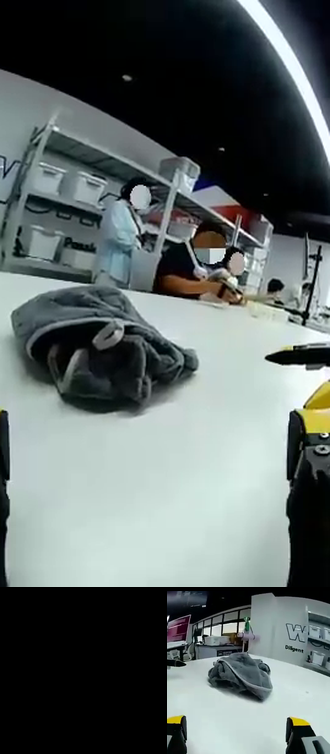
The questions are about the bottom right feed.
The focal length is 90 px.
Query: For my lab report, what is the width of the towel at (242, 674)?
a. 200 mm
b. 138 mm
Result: a.
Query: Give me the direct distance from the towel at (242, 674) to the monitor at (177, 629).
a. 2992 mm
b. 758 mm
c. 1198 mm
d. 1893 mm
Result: b.
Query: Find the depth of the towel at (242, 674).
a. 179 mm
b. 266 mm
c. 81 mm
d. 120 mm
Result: b.
